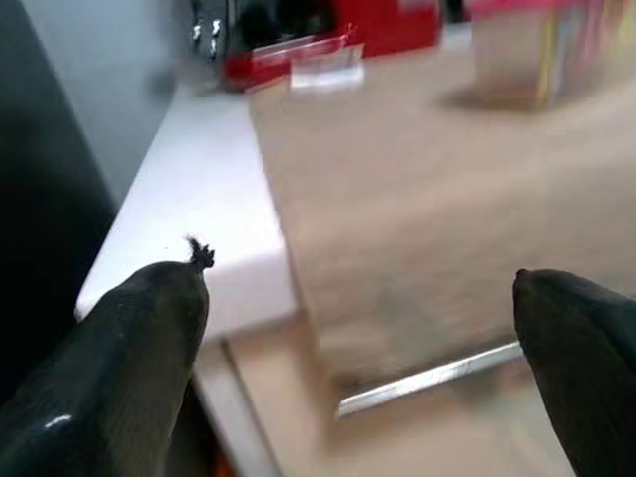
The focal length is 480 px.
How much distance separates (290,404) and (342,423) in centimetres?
3.4

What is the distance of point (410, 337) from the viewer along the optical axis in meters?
0.22

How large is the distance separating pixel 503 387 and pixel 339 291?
13.8 centimetres

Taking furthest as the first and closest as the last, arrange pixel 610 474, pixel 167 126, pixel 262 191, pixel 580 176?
pixel 167 126 > pixel 262 191 > pixel 580 176 > pixel 610 474

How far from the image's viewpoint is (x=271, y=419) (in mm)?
254

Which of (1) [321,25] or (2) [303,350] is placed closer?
(2) [303,350]

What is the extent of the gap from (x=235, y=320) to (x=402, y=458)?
15.1 centimetres

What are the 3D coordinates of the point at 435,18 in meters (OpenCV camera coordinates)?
(0.128, -0.240, 0.518)

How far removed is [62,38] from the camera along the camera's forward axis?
661 millimetres

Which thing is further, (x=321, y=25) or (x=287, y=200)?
(x=321, y=25)

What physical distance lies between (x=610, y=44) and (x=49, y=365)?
31.3 cm

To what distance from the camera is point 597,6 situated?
24.9 cm

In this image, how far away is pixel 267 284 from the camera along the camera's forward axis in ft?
0.67

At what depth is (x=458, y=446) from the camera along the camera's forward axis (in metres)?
0.29

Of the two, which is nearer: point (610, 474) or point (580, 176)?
point (610, 474)

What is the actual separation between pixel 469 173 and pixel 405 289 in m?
0.06

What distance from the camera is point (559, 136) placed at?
0.775 ft

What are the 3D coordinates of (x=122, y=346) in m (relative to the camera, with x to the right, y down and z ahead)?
(-0.027, 0.015, 0.066)

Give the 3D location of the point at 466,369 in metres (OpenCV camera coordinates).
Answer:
(0.071, 0.063, 0.231)

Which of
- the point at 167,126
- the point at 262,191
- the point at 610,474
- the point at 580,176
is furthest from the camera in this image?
the point at 167,126

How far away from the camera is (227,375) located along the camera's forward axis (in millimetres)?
234

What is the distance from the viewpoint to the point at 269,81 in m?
0.51

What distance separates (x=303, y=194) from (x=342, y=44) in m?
0.32
